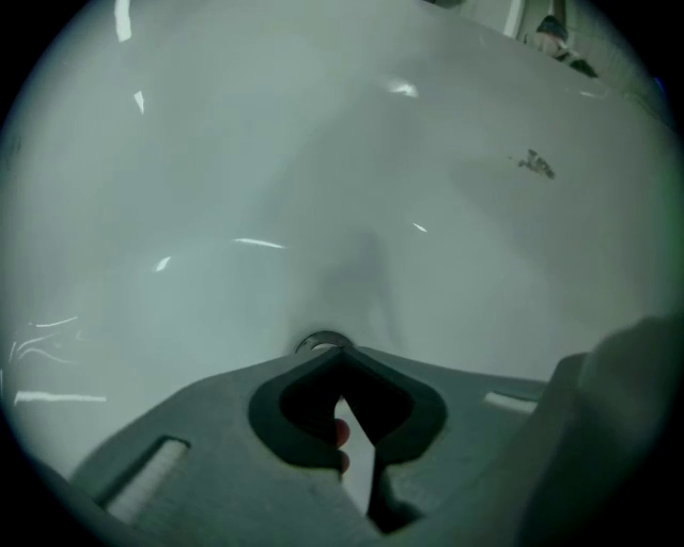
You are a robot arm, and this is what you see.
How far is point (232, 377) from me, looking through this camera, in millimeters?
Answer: 60 millimeters
